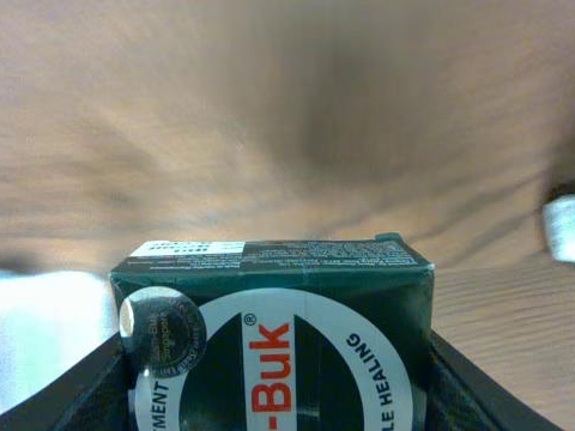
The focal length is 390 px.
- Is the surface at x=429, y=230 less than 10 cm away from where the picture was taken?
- no
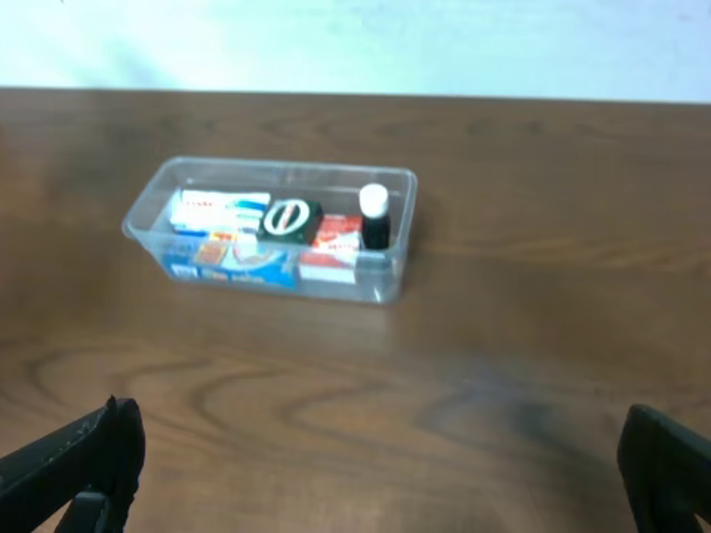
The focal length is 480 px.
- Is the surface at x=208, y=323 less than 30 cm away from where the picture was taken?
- no
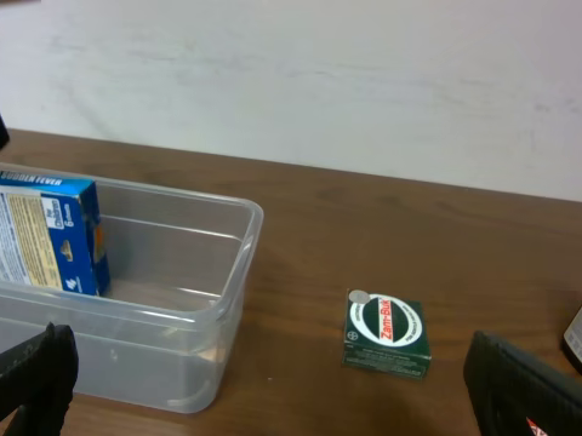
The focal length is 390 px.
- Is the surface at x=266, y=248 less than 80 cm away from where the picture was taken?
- yes
